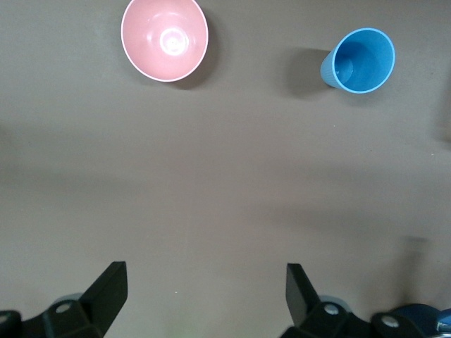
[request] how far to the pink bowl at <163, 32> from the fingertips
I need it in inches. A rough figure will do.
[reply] 17 inches
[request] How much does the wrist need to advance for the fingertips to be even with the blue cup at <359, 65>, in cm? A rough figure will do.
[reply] 29 centimetres
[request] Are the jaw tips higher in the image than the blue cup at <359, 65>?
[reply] no
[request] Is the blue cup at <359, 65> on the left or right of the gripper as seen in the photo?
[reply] right
